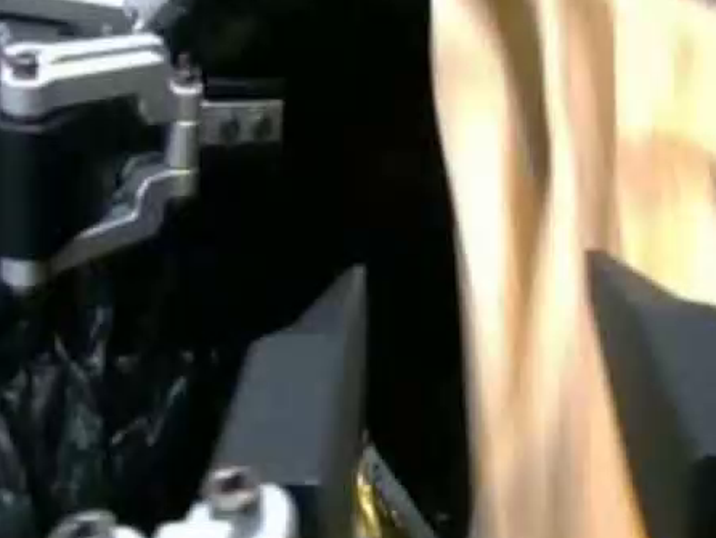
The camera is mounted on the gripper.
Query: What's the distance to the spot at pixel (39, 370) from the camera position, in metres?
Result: 0.240 metres
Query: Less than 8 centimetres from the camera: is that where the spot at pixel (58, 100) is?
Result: no
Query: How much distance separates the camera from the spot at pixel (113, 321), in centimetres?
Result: 25.1 centimetres
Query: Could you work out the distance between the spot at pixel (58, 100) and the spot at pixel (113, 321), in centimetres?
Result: 7.2 centimetres
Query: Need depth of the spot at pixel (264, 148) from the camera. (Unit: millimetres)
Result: 253 millimetres
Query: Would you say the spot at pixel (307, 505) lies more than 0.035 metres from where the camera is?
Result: yes
